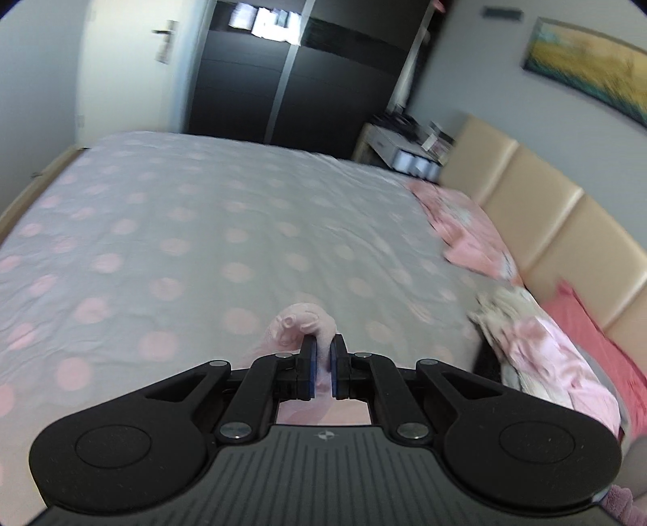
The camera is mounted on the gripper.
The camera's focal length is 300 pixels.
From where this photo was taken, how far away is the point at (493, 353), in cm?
72.5

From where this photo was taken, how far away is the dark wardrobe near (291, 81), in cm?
192.7

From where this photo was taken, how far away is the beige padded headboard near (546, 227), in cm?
106.5

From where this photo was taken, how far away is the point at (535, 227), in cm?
112.4

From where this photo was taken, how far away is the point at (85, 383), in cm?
37.3

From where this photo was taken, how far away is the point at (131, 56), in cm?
141.8

